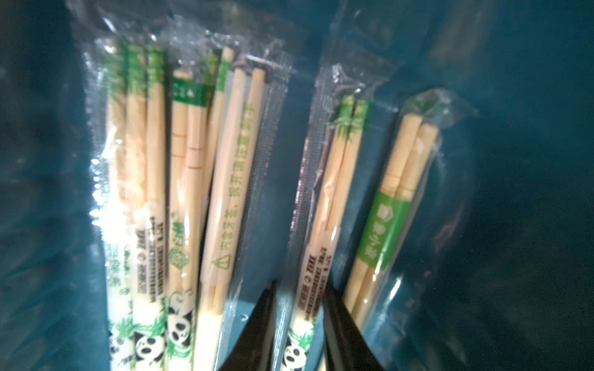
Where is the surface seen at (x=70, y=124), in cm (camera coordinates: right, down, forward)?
(-7.5, -1.8, 6.9)

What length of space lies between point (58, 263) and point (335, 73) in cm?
12.1

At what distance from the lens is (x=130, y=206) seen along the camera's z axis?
6.9cm

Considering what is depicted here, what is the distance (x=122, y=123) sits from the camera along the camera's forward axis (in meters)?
0.063

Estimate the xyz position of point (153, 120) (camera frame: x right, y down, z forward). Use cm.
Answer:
(-4.3, -1.8, 6.2)

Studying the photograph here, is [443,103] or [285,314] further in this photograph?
[285,314]

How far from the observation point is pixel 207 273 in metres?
0.080

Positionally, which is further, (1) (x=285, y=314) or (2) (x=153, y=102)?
(1) (x=285, y=314)

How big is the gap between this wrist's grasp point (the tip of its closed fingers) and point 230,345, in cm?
4.3

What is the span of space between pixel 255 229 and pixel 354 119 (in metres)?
0.054

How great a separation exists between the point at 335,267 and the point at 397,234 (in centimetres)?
2.9

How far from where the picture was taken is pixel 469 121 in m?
0.064

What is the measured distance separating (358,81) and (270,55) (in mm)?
29

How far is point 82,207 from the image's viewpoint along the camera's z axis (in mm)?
79

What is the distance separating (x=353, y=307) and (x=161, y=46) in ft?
0.351

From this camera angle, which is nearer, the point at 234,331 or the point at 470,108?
the point at 470,108

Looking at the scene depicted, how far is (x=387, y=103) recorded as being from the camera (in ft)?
0.223

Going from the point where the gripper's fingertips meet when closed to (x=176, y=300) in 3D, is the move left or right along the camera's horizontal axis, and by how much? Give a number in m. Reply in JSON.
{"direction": "left", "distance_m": 0.047}

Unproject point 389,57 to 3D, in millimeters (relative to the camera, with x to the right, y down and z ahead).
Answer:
(28, -35, 62)

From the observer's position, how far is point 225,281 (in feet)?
0.274

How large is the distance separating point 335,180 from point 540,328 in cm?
6.3

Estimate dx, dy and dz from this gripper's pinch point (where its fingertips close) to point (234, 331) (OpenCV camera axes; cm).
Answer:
(-3.1, 1.7, 0.5)

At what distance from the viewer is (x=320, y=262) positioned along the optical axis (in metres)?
0.078

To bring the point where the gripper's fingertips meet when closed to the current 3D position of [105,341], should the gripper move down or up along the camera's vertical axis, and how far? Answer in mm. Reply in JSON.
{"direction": "down", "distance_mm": 23}

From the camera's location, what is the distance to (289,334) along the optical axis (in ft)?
0.301
